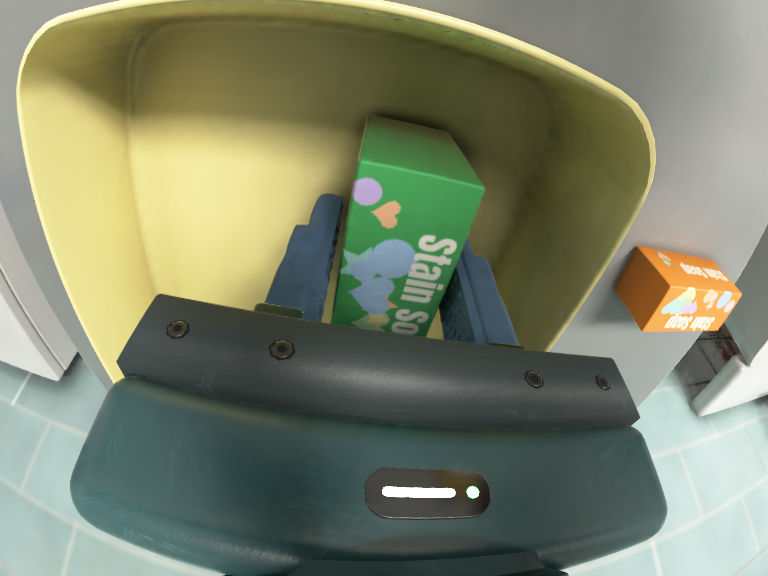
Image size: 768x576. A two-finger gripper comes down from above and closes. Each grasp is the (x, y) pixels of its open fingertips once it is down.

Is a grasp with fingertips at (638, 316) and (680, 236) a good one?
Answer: Yes

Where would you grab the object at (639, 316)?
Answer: [[627, 320], [667, 229]]

